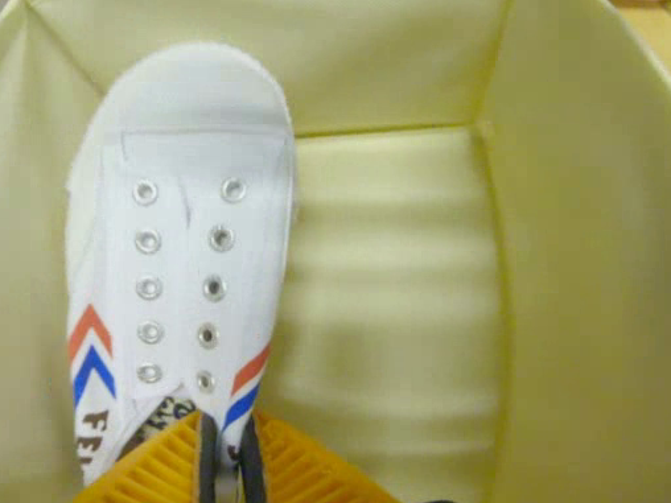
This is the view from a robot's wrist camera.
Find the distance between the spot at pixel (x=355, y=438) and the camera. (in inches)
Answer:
Roughly 7.6 in from the viewpoint.
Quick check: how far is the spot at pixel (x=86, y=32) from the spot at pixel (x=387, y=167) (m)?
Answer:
I'd say 0.182 m.
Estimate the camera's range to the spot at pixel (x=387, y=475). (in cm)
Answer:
The camera is 18.5 cm from the spot at pixel (x=387, y=475).
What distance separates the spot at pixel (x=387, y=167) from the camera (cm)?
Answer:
About 24.8 cm from the camera.
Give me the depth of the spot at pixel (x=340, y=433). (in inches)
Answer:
Maybe 7.7 in.
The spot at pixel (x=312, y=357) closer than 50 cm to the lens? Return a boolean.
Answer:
true
